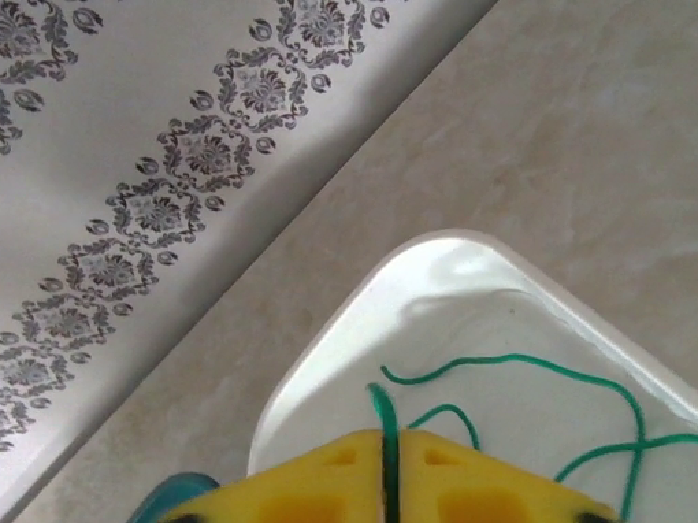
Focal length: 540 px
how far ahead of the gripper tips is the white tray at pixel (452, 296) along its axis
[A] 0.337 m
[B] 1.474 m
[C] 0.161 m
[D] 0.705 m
[C]

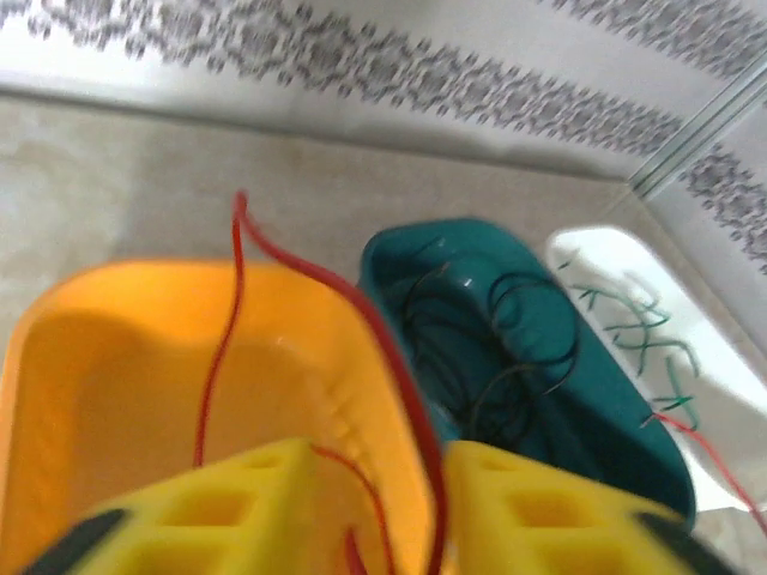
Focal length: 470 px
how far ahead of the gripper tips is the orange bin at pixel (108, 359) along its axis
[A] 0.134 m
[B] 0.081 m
[A]

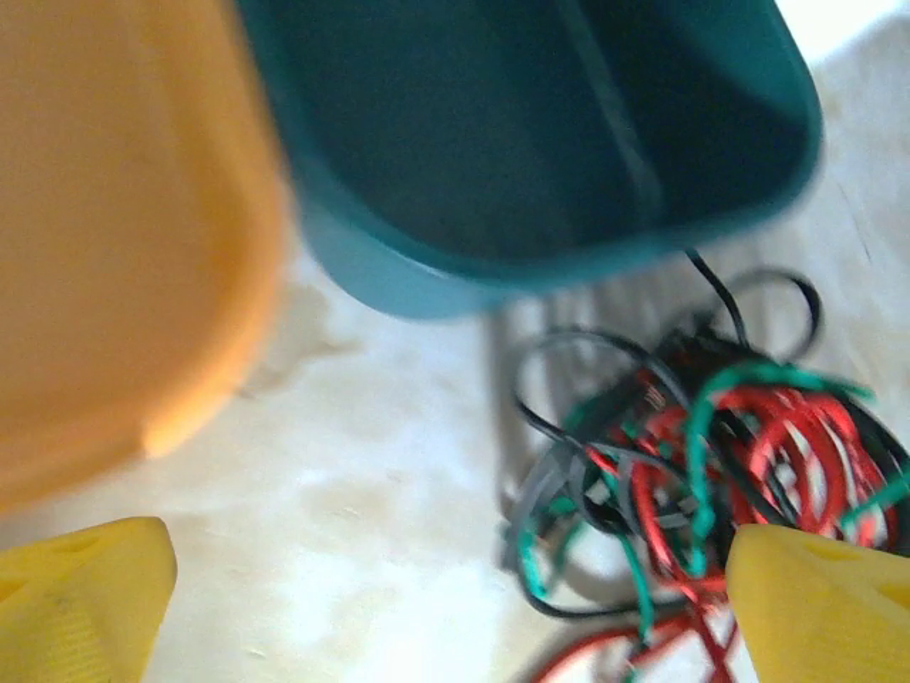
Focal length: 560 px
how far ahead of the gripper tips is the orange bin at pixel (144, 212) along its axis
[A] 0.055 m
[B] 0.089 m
[B]

